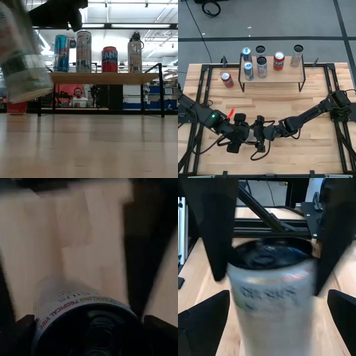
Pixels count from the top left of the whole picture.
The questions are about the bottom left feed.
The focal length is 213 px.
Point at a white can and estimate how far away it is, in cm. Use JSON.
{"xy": [85, 343], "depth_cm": 9.3}
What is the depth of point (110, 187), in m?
0.315
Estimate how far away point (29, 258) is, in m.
0.297
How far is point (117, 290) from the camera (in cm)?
29.0
